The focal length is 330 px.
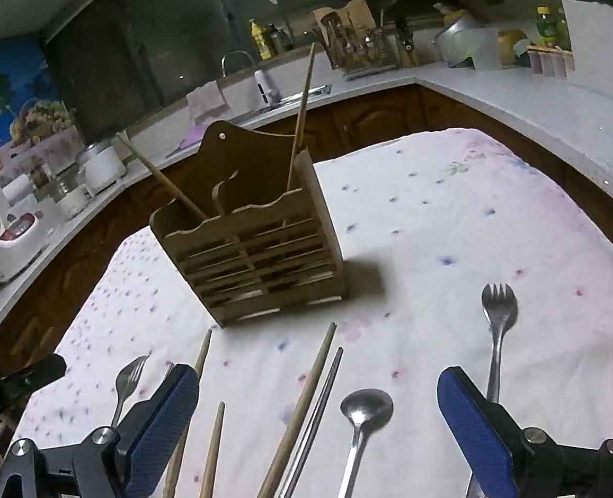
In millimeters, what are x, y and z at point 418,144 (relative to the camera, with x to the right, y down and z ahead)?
(195, -186, 532)

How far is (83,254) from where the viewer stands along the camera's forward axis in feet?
3.75

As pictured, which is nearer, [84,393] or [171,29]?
[84,393]

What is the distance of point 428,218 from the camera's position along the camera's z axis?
361mm

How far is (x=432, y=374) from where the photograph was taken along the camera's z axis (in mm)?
204

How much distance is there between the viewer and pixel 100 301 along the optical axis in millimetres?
502

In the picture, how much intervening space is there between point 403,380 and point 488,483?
0.16 meters

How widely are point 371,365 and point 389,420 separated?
0.05 metres

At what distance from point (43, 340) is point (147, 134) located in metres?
1.46

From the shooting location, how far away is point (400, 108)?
117.1 cm

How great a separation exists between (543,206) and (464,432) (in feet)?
1.10

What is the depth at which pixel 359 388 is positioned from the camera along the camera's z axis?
21.8cm

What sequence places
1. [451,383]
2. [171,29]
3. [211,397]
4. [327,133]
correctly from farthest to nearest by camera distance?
[171,29] → [327,133] → [211,397] → [451,383]

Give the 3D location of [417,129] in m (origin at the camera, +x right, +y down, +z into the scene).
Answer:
(0.442, -0.492, 1.204)

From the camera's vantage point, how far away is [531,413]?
0.15 meters

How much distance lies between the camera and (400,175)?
0.48 m

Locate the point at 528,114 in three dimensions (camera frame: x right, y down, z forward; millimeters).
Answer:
(371, -239, 425)

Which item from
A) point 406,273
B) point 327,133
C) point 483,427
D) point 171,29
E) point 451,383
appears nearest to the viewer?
point 483,427

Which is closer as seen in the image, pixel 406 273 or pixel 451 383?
pixel 451 383

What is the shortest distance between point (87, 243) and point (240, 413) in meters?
1.30

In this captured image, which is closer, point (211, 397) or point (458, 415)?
point (458, 415)

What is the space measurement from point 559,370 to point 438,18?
6.159ft

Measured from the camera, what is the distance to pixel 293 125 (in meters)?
1.26
